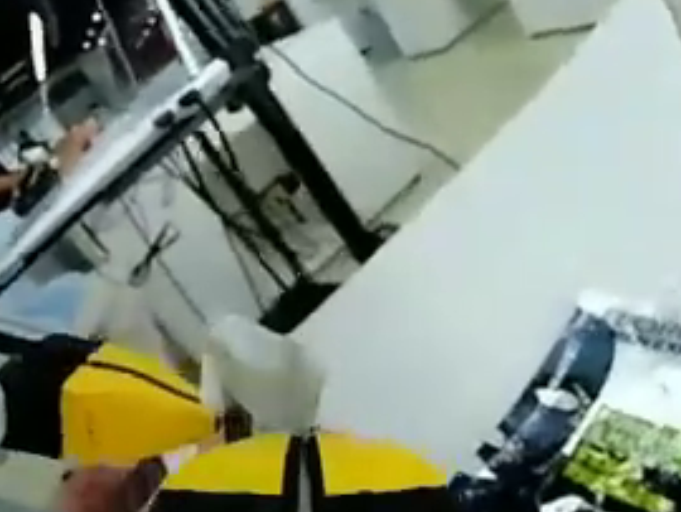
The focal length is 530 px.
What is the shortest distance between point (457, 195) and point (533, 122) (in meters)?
0.11

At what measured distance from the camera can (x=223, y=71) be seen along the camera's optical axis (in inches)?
15.77

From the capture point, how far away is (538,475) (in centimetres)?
20.5

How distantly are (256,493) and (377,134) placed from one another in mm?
2164

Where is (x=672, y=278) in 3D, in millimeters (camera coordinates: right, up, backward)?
(175, -16, -243)

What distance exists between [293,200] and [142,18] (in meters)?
1.70

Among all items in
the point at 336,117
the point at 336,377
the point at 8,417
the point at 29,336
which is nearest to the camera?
the point at 8,417

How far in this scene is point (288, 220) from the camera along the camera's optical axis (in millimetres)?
2143

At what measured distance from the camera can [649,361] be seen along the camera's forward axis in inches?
8.39

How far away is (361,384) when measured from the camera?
32.0 cm

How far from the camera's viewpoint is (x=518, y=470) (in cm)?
21.3

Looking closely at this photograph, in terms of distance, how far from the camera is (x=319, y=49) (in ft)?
6.66

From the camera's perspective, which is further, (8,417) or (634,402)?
(634,402)

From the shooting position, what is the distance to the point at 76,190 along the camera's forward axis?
36.6cm

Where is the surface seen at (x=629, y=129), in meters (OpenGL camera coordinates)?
(0.225, 0.092, -0.361)

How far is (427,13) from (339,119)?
1.70m

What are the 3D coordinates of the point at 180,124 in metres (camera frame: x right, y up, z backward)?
(-0.122, 0.099, -0.385)

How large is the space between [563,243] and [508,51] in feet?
9.40

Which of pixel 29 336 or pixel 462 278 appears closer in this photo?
pixel 29 336

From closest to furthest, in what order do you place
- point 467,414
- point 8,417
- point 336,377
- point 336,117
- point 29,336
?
1. point 8,417
2. point 29,336
3. point 467,414
4. point 336,377
5. point 336,117

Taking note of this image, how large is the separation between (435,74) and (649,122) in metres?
3.01

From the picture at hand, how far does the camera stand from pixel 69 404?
133 millimetres

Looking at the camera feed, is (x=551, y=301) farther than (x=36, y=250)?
No
